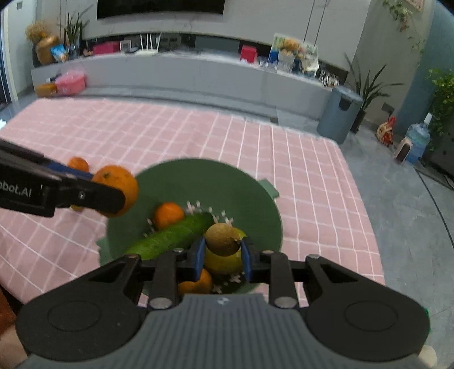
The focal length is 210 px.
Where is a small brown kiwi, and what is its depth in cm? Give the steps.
Location: (223, 238)
Edges: (222, 223), (222, 256)
Size in pixels = 256 - 223 = 33 px
Real size ≈ 2.3 cm
Distance = focal length * real size / size in pixels = 210 * 2.3 / 33 = 14.6 cm
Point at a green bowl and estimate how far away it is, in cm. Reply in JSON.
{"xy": [221, 187], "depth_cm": 29.8}
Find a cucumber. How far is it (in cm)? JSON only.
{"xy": [180, 235], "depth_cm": 23.2}
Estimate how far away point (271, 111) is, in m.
1.556
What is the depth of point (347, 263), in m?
0.289
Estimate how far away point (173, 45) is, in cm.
150.6
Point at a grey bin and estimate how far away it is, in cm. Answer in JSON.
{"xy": [344, 104], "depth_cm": 115.7}
